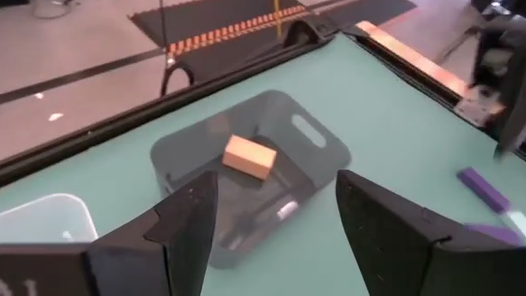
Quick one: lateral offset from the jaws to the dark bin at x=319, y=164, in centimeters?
right by 8.2 cm
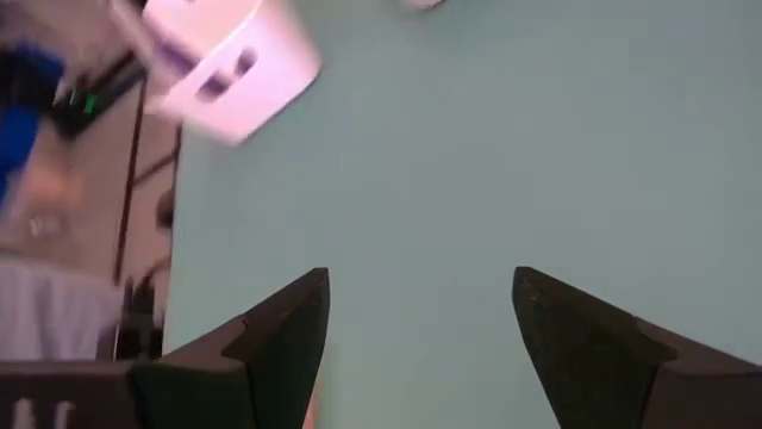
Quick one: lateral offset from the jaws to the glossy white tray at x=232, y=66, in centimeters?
left by 12.6 cm
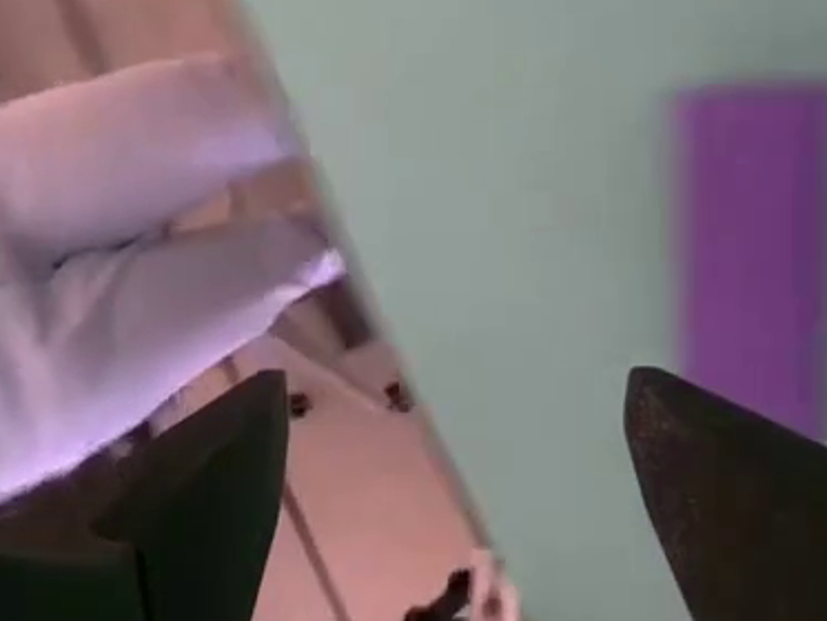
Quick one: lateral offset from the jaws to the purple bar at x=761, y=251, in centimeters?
right by 5.8 cm
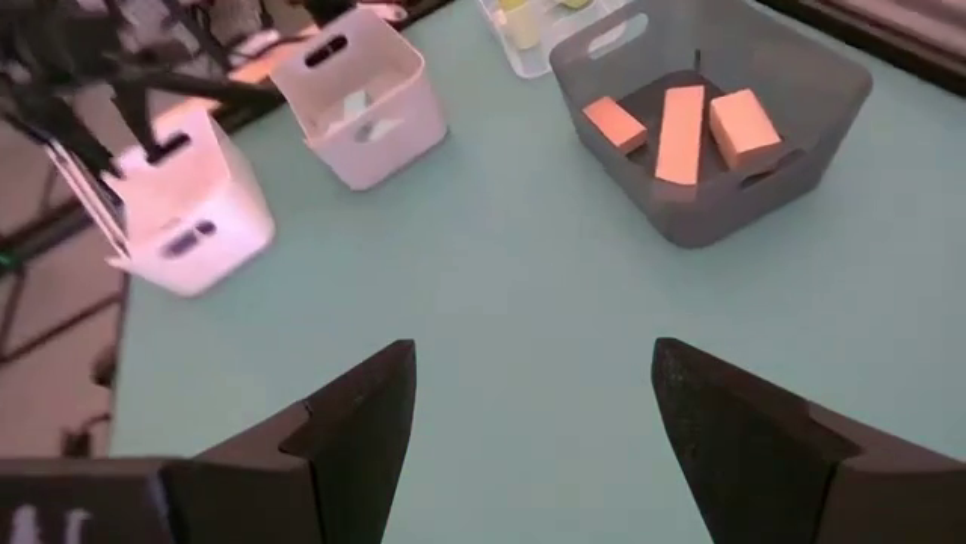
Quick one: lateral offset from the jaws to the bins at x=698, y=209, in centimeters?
right by 12.1 cm
